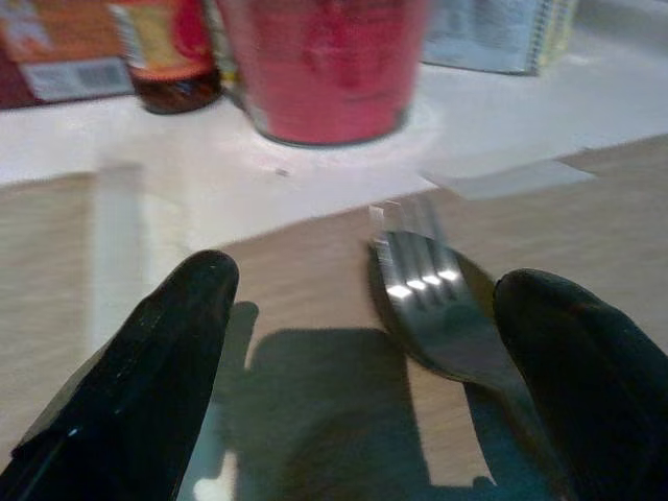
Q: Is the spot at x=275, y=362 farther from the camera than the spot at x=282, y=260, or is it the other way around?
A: the spot at x=282, y=260
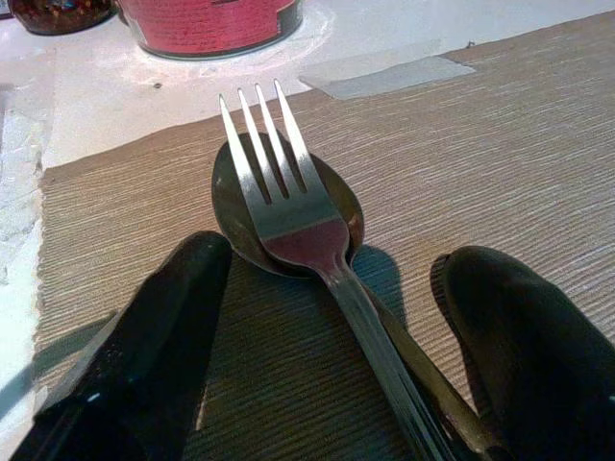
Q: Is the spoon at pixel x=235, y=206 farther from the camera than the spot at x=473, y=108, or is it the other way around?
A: the spot at x=473, y=108
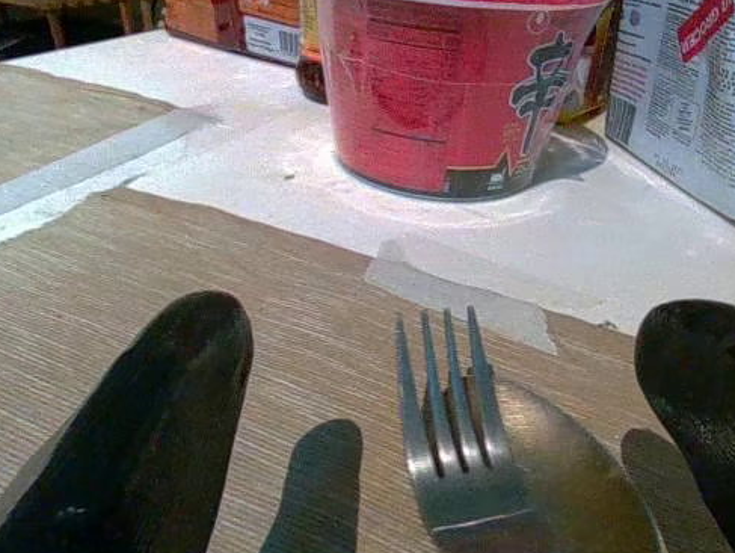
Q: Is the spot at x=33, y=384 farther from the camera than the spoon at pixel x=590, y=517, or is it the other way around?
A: the spot at x=33, y=384
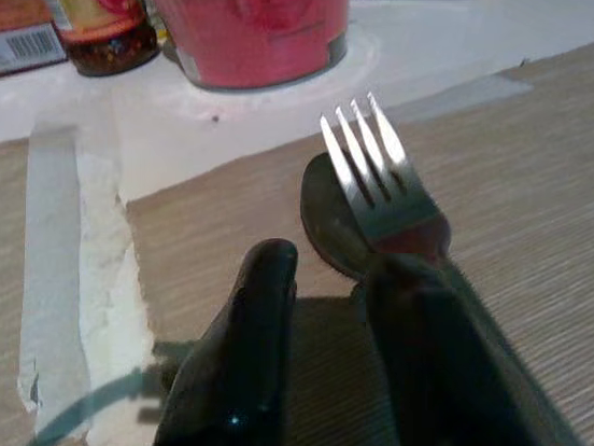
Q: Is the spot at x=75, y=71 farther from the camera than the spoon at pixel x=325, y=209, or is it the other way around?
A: the spot at x=75, y=71
